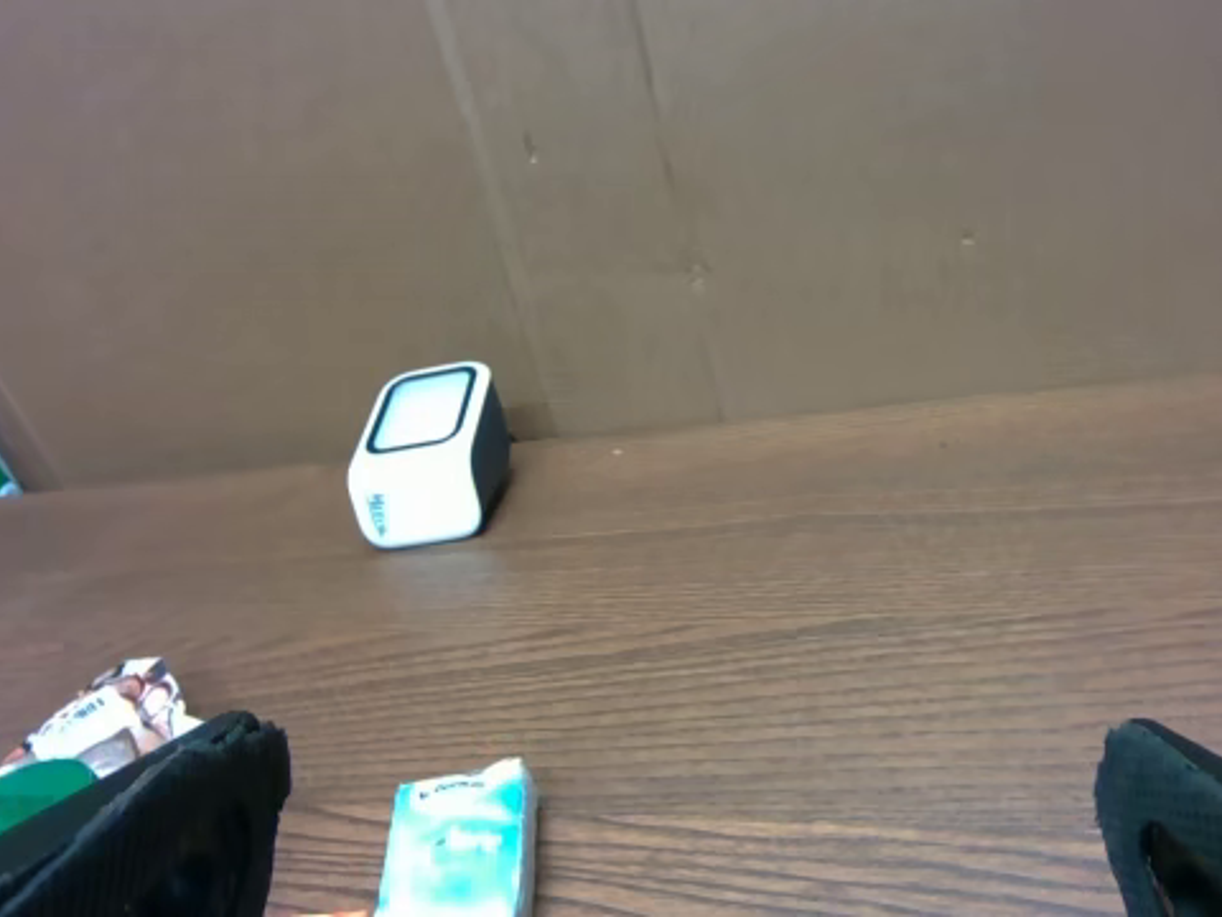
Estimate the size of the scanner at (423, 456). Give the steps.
True size: about 11.5 cm
Edges: (350, 469), (510, 442)
Size in pixels = sqrt((510 - 350)^2 + (469 - 442)^2) = 162 px
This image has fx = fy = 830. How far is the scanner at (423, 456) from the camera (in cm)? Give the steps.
Distance from the camera = focal length * true size / size in pixels = 830 * 11.5 / 162 = 58.9 cm
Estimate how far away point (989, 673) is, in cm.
34.9
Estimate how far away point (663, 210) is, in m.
0.588
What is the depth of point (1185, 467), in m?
0.458
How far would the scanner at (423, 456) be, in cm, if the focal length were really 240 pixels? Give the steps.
Distance from the camera = focal length * true size / size in pixels = 240 * 11.5 / 162 = 17.0 cm
